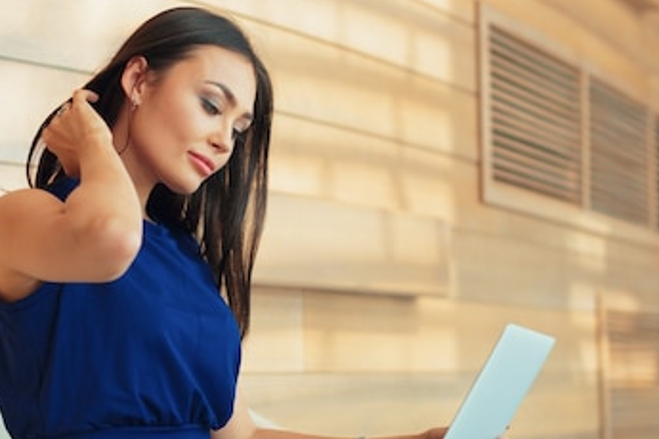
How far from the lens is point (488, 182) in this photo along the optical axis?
3818mm

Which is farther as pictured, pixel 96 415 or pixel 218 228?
pixel 218 228

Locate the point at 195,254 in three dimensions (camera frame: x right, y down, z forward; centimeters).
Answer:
(-17, 5, 202)

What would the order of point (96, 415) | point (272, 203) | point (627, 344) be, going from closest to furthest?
point (96, 415), point (272, 203), point (627, 344)

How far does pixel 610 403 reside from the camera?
4.57 meters

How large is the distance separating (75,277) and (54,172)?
35cm

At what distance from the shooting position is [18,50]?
7.52 ft

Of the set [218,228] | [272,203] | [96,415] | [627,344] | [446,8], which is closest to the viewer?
[96,415]

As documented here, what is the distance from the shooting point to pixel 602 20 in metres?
4.85

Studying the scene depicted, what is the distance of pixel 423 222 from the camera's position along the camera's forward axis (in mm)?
3326

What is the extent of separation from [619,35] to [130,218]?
366 centimetres

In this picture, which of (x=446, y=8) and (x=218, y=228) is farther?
(x=446, y=8)

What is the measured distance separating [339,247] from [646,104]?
2579 mm

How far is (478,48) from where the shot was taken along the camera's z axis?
383cm

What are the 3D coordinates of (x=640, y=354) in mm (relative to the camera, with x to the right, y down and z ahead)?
(978, 423, 4973)

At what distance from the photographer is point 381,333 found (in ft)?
10.6

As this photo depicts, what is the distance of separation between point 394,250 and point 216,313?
4.23 feet

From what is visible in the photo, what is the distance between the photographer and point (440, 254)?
340 centimetres

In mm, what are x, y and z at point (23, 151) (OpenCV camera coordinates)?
(-444, -98, 2296)

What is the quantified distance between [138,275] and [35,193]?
7.9 inches

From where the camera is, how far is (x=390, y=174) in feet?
10.9

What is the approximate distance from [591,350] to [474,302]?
88cm
